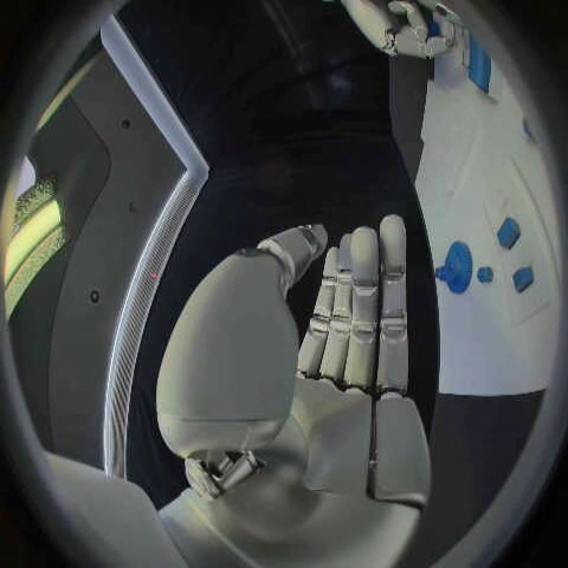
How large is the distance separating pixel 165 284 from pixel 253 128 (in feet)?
4.185

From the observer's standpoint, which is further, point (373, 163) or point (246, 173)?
point (246, 173)

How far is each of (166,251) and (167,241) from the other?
0.235ft

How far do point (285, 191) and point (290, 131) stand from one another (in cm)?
45.3

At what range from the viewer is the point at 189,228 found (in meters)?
1.224

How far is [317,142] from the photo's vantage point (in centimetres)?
91.4

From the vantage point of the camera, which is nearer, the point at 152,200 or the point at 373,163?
the point at 373,163

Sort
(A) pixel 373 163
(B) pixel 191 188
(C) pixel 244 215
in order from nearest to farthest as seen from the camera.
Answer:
(A) pixel 373 163 < (C) pixel 244 215 < (B) pixel 191 188

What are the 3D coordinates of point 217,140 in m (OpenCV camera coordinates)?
(-0.664, -1.112, 1.227)

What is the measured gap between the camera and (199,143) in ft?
4.316

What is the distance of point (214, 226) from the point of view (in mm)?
1076

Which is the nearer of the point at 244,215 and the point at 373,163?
the point at 373,163

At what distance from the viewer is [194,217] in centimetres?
125.3

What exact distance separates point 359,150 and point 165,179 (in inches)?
67.73

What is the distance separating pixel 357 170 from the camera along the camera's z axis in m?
0.737

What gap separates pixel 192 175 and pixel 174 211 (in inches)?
15.17

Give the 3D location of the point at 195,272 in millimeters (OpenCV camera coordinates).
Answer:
(-627, -63, 1012)

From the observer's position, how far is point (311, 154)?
2.957ft

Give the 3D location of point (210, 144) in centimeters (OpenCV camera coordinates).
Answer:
(-77.0, -113.0, 128.7)

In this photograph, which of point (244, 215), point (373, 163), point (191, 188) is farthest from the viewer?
point (191, 188)

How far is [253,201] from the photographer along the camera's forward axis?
98.1cm

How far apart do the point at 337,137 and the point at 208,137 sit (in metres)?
1.233

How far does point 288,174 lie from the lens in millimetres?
929
